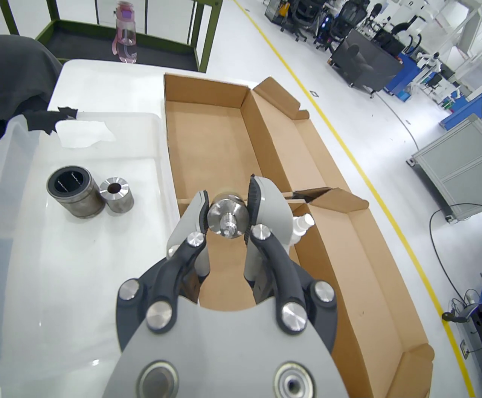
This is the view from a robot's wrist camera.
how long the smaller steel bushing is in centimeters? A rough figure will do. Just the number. 6
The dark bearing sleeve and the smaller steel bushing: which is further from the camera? smaller steel bushing
